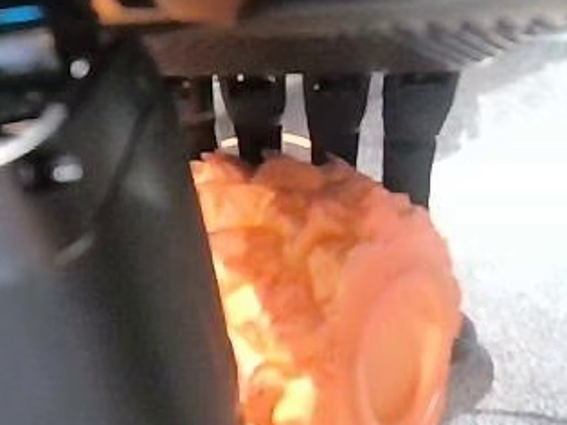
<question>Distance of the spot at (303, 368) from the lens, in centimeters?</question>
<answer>10.6 centimeters</answer>
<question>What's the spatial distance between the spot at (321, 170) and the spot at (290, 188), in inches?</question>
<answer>0.5 inches</answer>
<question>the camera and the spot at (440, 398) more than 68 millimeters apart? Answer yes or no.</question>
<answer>Yes</answer>
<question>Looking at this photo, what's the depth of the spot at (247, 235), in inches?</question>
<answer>4.6 inches</answer>
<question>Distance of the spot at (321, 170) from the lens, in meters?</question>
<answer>0.134 meters</answer>
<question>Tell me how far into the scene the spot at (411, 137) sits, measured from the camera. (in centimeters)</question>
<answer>13.3 centimeters</answer>
